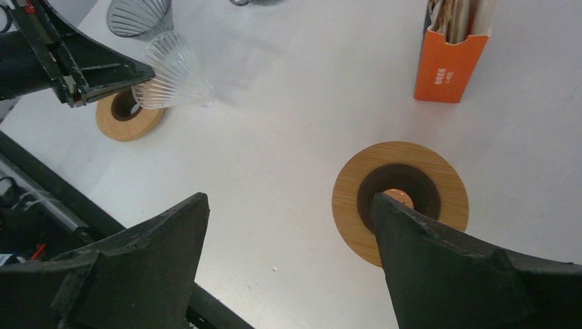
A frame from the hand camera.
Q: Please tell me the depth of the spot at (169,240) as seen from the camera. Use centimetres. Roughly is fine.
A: 10 cm.
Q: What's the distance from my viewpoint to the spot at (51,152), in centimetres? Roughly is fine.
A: 50 cm.
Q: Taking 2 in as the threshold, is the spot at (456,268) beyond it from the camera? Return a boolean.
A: True
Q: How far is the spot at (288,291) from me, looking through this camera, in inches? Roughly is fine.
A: 14 in.
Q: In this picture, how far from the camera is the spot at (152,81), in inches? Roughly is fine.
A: 14 in.
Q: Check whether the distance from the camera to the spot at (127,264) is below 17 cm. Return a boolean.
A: True
